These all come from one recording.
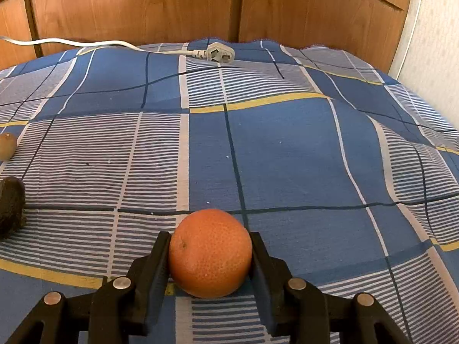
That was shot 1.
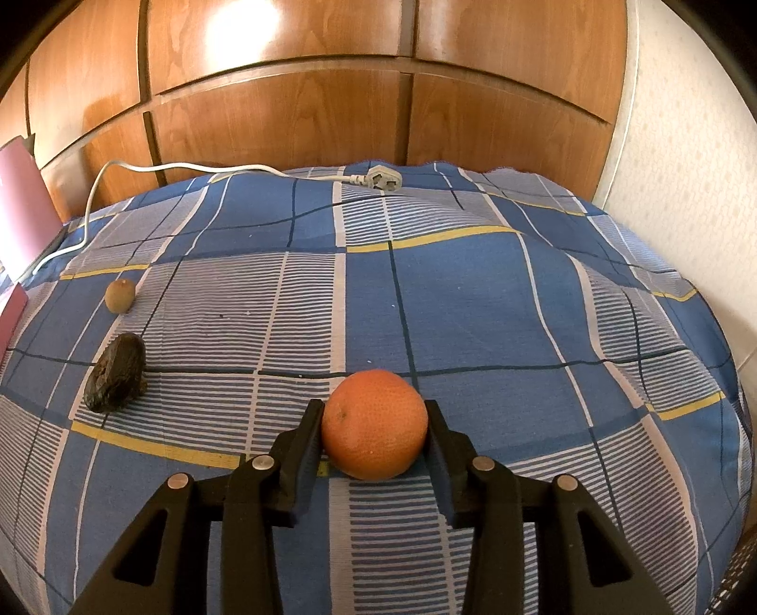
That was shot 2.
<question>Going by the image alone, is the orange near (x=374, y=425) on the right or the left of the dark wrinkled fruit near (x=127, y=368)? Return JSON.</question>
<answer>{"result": "right"}</answer>
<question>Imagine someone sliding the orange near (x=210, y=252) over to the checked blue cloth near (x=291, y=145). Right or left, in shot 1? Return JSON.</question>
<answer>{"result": "right"}</answer>
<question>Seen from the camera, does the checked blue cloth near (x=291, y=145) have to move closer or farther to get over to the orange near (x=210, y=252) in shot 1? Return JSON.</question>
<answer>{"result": "closer"}</answer>
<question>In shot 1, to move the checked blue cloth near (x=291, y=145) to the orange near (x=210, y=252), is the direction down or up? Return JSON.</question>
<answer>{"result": "down"}</answer>
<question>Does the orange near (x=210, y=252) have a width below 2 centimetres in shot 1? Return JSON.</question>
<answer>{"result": false}</answer>
